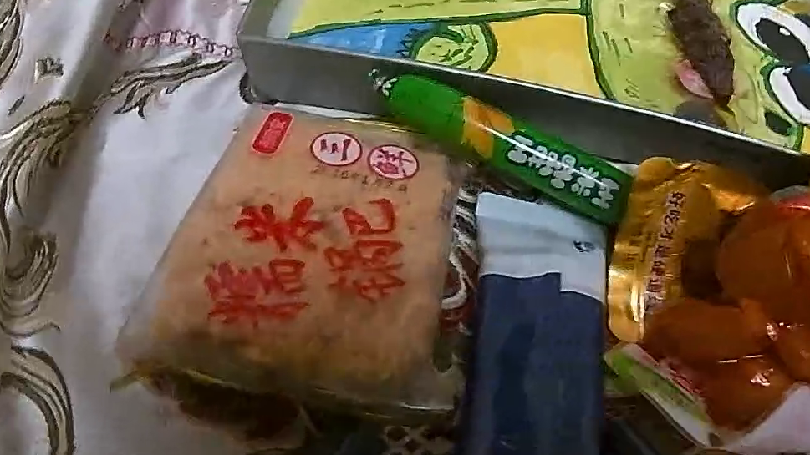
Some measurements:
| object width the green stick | 1.7 cm |
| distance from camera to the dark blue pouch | 16.4 cm |
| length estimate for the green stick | 9.0 cm |
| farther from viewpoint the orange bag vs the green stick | the green stick |
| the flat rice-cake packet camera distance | 15.6 cm |
